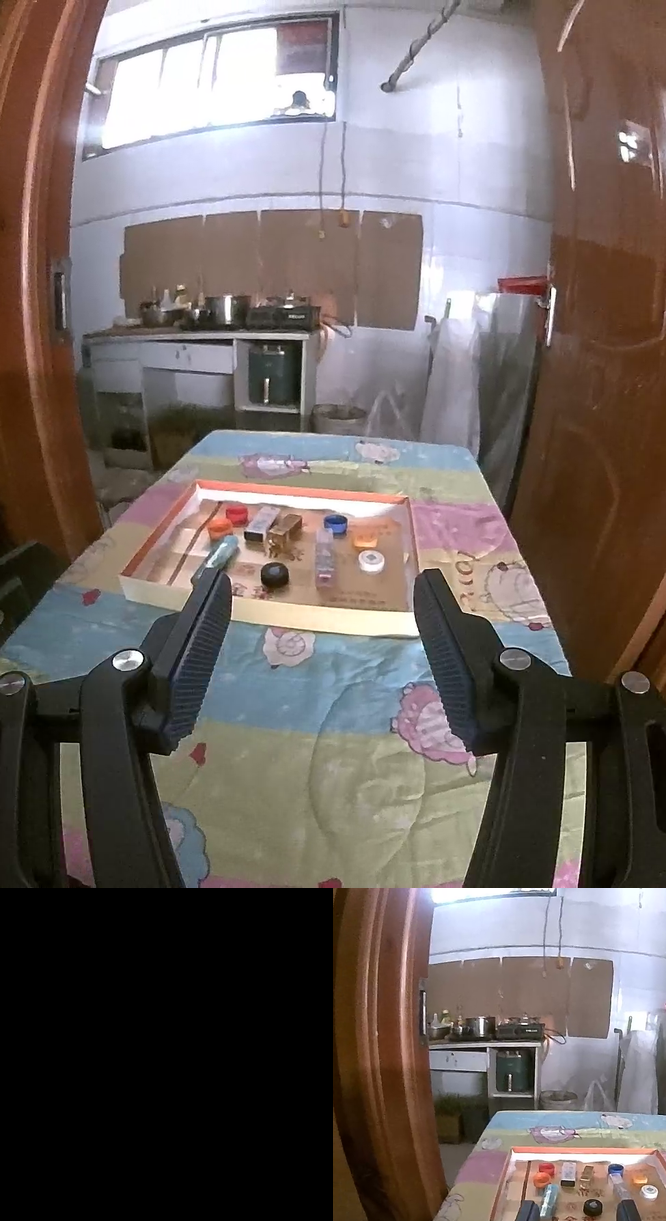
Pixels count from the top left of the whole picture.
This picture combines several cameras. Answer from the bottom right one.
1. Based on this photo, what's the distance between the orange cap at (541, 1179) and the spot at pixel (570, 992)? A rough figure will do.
2.0 m
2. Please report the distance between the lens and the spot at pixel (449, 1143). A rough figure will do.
2.1 m
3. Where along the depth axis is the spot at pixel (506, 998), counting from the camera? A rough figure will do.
2.4 m
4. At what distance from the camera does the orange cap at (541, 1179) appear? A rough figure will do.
0.4 m
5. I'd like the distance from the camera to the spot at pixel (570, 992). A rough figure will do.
2.3 m
